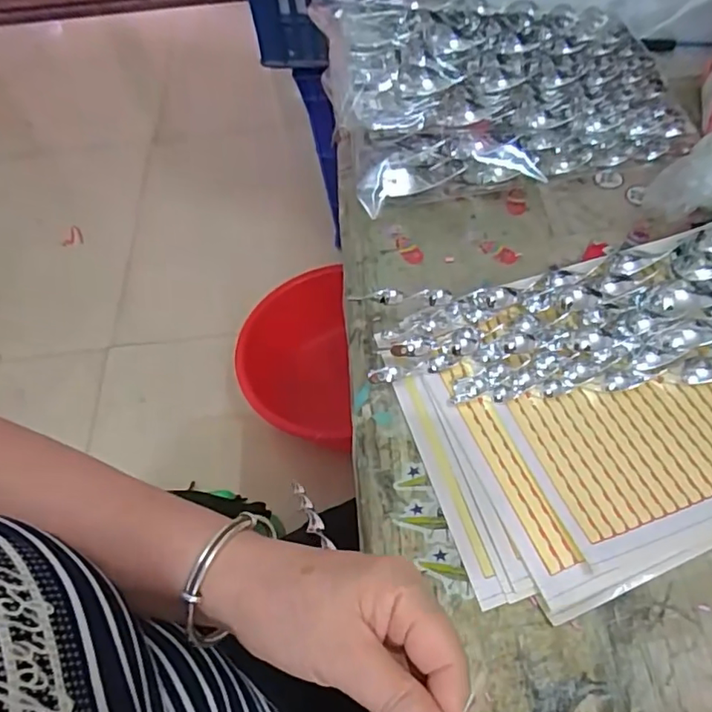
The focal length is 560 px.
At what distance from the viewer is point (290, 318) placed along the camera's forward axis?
1.234 meters

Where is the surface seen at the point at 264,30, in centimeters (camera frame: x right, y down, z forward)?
(-15.0, -56.8, 113.0)

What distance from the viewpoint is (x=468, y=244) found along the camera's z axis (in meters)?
0.493

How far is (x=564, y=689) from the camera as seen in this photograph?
0.270 m

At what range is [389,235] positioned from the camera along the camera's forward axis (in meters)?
0.507

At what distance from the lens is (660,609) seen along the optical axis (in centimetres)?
28.6

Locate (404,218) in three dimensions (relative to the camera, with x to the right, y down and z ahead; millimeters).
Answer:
(48, -116, 514)

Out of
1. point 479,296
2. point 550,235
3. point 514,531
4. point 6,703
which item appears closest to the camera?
point 6,703

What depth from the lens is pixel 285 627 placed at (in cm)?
21.2

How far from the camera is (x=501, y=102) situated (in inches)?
20.22

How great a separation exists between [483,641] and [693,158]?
1.352 ft

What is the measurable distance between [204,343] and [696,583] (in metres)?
1.177

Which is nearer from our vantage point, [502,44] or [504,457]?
[504,457]

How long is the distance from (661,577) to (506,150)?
1.275 feet

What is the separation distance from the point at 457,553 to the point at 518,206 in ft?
1.077

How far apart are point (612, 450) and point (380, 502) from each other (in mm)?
156

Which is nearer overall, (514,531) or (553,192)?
(514,531)

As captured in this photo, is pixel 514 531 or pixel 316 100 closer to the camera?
pixel 514 531

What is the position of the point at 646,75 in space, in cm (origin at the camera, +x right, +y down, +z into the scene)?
(28.6, -26.6, 55.7)

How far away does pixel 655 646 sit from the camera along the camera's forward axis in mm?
275

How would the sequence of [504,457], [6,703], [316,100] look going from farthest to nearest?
[316,100] > [504,457] > [6,703]

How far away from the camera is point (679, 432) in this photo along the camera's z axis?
13.45 inches

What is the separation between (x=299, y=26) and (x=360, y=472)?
3.091 ft
